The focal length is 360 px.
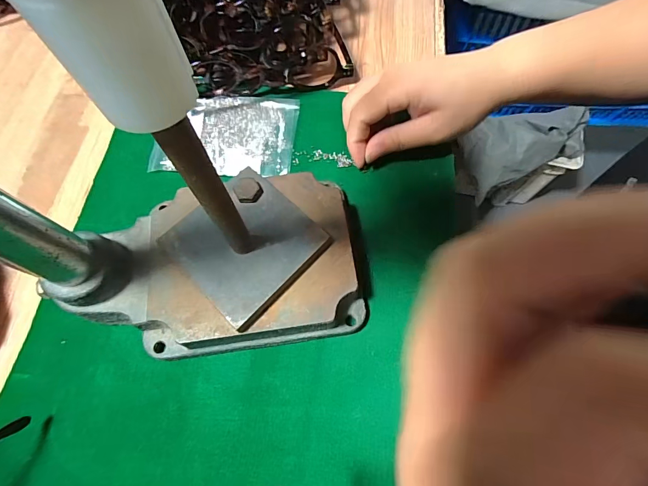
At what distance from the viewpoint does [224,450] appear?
0.730 feet

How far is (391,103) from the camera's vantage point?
0.253 meters

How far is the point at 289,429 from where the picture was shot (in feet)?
0.737

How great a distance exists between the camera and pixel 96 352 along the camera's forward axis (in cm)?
24.5

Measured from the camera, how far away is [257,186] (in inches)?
9.36

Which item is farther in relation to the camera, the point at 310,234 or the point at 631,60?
the point at 631,60

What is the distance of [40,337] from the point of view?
0.813 feet

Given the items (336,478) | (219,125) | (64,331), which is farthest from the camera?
(219,125)

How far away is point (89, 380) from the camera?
239 mm

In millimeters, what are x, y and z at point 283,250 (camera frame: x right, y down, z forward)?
(-25, 5, 226)

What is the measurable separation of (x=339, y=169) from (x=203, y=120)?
125 millimetres

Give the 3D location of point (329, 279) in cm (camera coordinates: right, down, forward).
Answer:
(0.3, 2.3, 22.9)

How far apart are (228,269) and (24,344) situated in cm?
15.7

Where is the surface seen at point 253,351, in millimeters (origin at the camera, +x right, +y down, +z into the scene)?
(-47, 72, 242)

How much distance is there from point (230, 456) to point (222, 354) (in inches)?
2.37

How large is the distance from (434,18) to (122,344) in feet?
1.312

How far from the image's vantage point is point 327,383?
0.235 metres

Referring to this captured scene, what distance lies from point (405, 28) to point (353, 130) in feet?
0.545

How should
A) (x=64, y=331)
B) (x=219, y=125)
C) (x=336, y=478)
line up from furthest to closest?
(x=219, y=125) → (x=64, y=331) → (x=336, y=478)

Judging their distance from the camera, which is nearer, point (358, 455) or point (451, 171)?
point (358, 455)

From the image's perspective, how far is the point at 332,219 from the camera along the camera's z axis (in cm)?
24.4

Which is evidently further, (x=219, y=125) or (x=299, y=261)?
(x=219, y=125)

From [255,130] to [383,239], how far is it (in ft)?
0.466
